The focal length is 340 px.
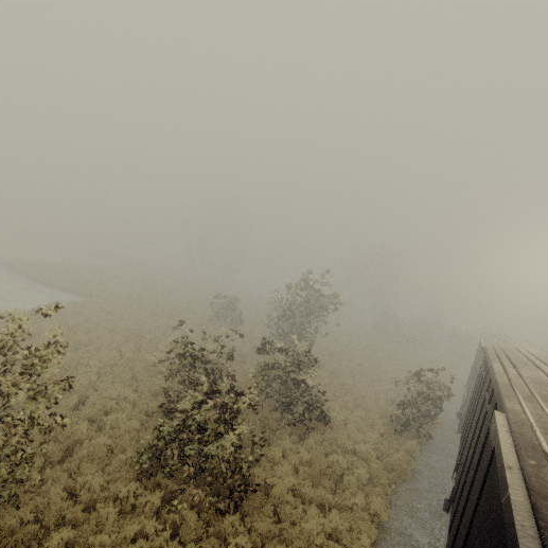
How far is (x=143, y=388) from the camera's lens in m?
13.8

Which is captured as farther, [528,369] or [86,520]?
[528,369]

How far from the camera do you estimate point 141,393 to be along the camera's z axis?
44.5ft

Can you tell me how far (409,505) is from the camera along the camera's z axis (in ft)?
32.9

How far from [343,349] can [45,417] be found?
2610 cm

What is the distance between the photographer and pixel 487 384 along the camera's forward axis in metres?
8.72

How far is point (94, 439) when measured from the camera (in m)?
9.88

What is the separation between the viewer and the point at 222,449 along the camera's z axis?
7956 millimetres

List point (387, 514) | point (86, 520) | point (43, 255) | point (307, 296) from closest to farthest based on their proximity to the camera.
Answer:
point (86, 520), point (387, 514), point (307, 296), point (43, 255)

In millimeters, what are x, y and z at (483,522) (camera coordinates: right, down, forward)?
(2344, 2794, 3700)

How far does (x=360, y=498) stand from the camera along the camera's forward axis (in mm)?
9655

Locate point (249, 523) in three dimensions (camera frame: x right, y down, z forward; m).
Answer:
(-0.61, 6.19, 8.03)

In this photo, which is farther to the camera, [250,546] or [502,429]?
[250,546]

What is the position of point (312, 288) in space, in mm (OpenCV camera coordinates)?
(2490, 1111, 22464)

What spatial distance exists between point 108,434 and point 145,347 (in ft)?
30.2

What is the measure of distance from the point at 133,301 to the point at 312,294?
1671 centimetres

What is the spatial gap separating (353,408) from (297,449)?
261 inches

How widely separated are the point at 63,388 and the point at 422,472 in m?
12.4

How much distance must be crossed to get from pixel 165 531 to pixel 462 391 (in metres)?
25.7

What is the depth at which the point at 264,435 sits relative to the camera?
482 inches

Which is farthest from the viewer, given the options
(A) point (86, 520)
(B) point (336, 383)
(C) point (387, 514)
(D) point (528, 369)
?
(B) point (336, 383)

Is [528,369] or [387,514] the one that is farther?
[387,514]

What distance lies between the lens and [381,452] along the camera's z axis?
13.4 metres
